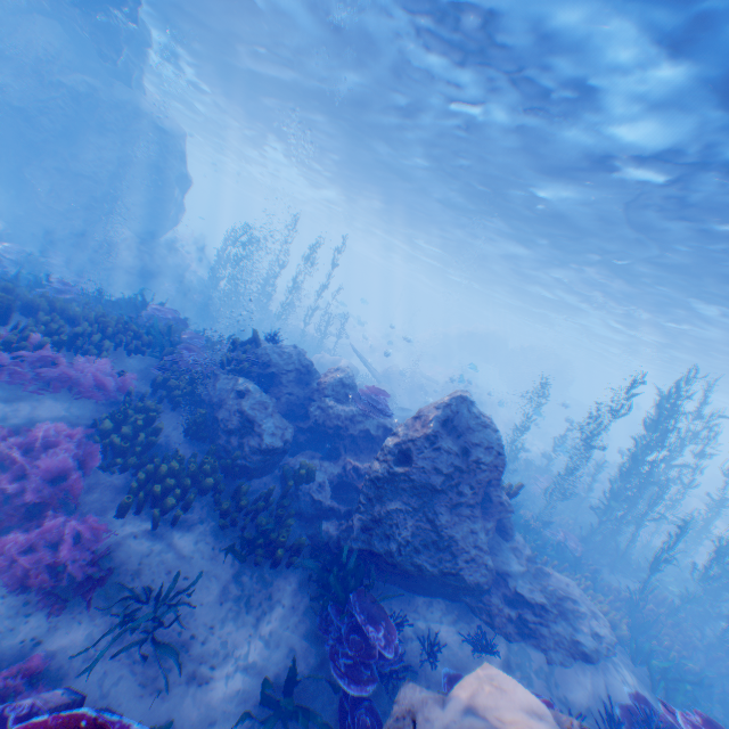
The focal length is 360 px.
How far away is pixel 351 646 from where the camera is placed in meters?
5.85

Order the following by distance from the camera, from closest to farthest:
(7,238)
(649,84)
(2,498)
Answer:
(2,498) → (649,84) → (7,238)

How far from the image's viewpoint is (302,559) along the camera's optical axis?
7355mm

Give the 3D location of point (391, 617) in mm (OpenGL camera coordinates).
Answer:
(502, -4756, -6840)

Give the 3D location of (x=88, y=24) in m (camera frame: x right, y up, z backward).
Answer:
(-11.40, 14.03, -15.04)

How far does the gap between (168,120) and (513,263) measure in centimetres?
2384

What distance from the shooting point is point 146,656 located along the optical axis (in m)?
5.12

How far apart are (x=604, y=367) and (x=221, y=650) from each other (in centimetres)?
6795

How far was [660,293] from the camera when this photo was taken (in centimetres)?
1942

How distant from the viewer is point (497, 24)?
8625 mm

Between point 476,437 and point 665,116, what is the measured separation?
918cm

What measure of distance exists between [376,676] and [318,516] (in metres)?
3.11

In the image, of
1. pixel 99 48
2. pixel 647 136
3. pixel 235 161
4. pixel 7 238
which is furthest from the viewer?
pixel 235 161

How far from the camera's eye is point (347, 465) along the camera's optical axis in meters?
9.25

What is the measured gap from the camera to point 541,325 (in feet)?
159

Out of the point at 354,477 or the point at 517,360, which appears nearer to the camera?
the point at 354,477

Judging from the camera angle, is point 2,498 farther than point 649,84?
No

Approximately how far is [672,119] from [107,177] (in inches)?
915

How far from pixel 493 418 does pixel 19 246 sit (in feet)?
108

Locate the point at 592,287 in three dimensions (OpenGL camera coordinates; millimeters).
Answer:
(14871, 5006, -23734)

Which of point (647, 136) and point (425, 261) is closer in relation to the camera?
point (647, 136)

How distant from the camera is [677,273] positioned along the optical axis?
53.8 feet

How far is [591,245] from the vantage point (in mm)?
17750
